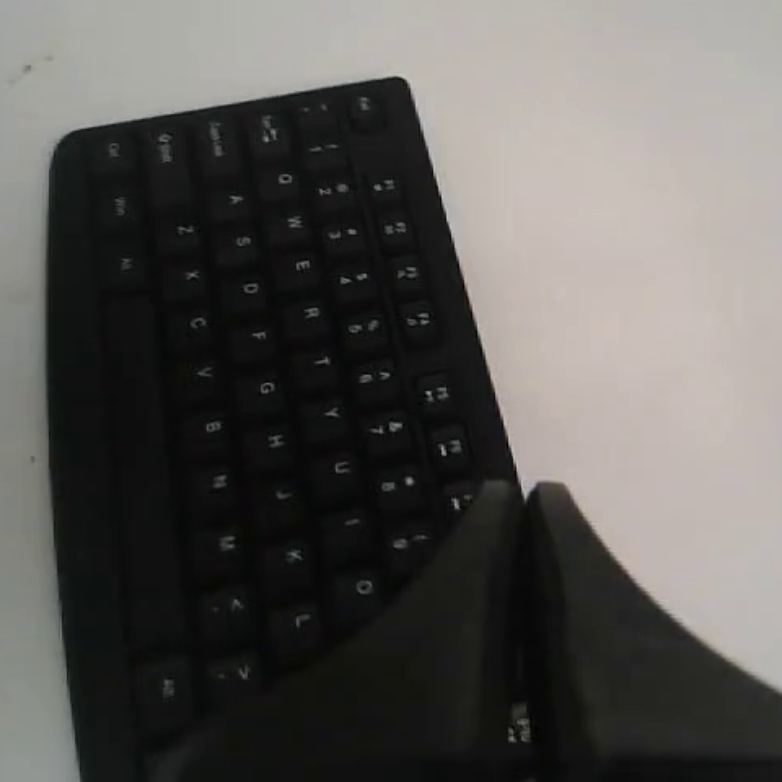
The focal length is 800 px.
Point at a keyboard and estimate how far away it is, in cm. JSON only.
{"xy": [276, 424], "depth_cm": 26.5}
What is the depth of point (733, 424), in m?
0.30
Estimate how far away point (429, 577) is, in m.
0.09
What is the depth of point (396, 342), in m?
0.28
